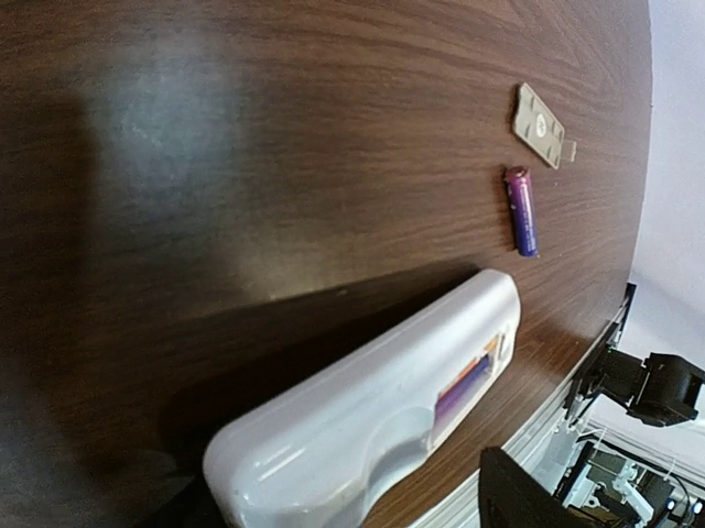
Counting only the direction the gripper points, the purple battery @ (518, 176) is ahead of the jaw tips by 8 centimeters.
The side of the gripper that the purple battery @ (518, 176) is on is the right.
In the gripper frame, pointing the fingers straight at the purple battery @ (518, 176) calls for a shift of 6 centimeters to the right and 7 centimeters up.
